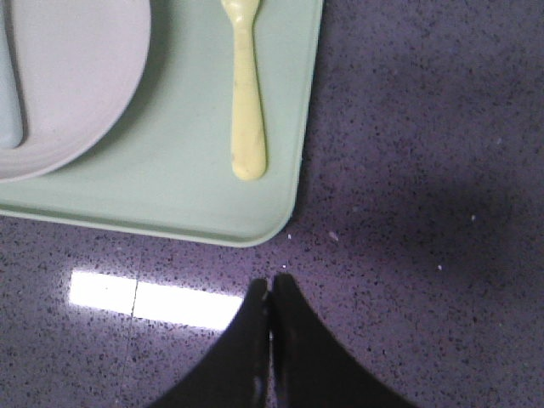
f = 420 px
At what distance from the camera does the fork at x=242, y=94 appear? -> about 27.1cm
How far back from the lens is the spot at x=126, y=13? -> about 27.5cm
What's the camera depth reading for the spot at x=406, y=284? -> about 26.4cm
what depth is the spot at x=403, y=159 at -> about 26.8cm
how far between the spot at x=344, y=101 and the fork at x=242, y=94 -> about 6.7cm
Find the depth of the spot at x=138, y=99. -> about 28.1cm
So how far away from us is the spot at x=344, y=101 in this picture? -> about 27.3cm
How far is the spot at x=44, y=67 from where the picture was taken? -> about 28.0cm
